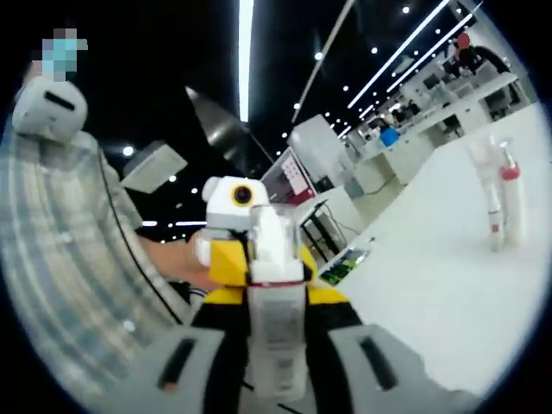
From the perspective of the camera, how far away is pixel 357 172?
11.722 ft

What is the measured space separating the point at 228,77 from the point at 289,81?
1466mm

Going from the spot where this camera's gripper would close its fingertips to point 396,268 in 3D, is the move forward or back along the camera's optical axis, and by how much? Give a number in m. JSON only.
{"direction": "forward", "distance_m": 0.189}

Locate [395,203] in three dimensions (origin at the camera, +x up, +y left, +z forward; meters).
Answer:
(0.006, -0.480, 0.615)

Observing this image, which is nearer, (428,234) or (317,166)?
(428,234)

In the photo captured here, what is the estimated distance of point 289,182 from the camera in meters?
0.77

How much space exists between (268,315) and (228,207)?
143 mm

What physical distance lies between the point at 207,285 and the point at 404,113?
5.73 m

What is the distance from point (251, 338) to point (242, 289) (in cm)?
3.2

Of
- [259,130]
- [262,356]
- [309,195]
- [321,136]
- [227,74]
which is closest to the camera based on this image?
[262,356]

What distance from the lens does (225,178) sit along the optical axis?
20.7 cm

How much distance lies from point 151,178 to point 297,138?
383.2 centimetres

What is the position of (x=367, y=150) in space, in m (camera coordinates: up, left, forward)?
(1.091, -1.814, 3.139)

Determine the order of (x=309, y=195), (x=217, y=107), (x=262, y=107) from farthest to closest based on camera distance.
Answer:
(x=262, y=107) > (x=309, y=195) > (x=217, y=107)

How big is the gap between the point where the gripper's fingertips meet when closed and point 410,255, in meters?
0.35

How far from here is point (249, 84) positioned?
208.4cm

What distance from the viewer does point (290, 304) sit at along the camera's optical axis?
82 mm

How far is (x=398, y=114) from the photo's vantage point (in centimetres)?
376.7

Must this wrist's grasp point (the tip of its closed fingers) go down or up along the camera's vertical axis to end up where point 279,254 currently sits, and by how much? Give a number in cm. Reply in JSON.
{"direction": "up", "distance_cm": 3.2}

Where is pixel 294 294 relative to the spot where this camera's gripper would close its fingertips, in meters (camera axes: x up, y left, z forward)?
(0.010, 0.002, -0.045)

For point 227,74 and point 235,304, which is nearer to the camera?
point 235,304

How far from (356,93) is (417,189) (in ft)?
18.32

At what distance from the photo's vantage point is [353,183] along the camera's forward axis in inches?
161.04

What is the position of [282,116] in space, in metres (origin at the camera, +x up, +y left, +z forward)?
(2.237, -0.155, 4.126)

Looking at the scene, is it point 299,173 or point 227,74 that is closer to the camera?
point 299,173

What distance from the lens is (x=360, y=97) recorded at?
15.069 ft

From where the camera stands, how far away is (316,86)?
3567mm
